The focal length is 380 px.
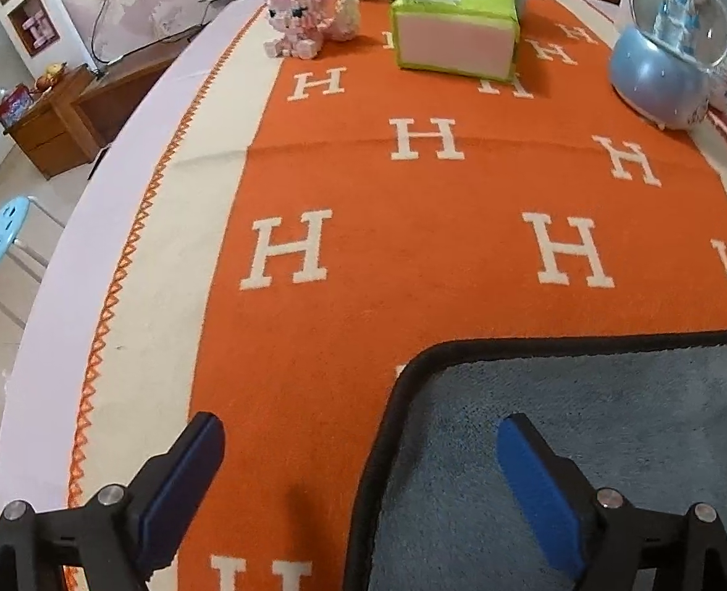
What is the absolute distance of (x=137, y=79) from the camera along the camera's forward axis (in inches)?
53.85

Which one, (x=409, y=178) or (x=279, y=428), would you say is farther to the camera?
(x=409, y=178)

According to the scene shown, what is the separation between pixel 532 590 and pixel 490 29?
33.2cm

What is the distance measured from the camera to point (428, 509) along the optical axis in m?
0.119

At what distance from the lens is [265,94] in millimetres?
281

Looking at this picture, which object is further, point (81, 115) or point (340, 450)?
point (81, 115)

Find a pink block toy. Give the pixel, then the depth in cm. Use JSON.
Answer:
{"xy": [304, 15], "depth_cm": 27.6}

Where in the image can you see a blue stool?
(4,234)

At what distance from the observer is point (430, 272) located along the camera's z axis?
0.180 m

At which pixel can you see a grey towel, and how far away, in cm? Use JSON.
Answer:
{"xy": [637, 454], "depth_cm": 11.7}

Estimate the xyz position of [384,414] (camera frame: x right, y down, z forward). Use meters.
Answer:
(0.008, 0.044, 0.136)

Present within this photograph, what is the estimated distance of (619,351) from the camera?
0.140 metres

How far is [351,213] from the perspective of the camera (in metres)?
0.202

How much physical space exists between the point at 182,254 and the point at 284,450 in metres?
0.128

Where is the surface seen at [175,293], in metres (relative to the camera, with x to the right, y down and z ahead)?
(-0.102, -0.002, 0.189)

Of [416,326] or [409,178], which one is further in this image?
[409,178]

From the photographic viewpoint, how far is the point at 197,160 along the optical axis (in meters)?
0.245

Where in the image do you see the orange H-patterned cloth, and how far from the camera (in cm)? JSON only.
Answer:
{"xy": [421, 281], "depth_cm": 17.8}

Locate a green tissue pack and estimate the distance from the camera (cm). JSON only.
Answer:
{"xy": [455, 25], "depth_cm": 22.9}

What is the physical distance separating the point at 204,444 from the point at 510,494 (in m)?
0.106

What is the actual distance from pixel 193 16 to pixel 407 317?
6.967 ft

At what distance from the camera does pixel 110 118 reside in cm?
153.5
